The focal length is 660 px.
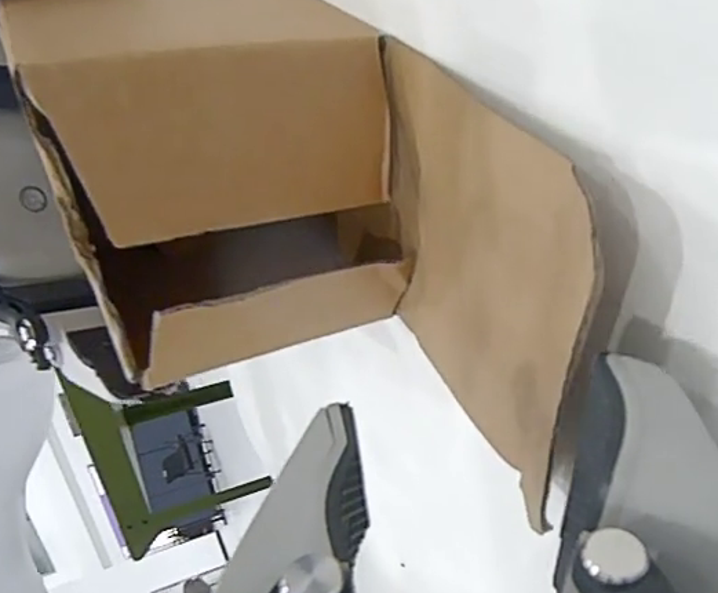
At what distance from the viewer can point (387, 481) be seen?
11.42 inches

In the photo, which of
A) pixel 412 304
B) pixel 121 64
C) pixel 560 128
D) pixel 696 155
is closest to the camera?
pixel 696 155

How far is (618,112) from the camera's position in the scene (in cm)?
10.3

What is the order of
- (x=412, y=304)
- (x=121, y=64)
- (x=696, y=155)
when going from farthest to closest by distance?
(x=412, y=304) → (x=121, y=64) → (x=696, y=155)

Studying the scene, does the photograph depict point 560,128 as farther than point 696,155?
Yes

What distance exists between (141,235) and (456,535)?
0.473ft

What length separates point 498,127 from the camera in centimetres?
12.4

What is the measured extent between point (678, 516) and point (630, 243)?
48 mm

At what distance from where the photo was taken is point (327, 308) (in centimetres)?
17.9

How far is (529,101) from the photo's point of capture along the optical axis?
4.94 inches

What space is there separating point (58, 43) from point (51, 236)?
0.288 ft

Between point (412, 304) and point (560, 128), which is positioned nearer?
point (560, 128)

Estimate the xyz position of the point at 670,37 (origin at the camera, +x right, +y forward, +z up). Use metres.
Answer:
(0.043, 0.090, 0.037)

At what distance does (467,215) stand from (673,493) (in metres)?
0.08

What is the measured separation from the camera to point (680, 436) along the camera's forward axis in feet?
0.28

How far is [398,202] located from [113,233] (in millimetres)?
68

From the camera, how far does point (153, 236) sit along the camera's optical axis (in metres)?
0.16

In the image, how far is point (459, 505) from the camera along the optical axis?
0.707 feet

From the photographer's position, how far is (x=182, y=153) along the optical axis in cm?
15.5

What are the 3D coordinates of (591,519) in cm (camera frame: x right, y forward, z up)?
(3.2, 8.6, -3.1)

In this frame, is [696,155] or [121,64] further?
[121,64]

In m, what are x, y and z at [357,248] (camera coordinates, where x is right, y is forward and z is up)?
(-0.001, 0.195, 0.014)

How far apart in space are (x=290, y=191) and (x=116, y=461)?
1011 mm
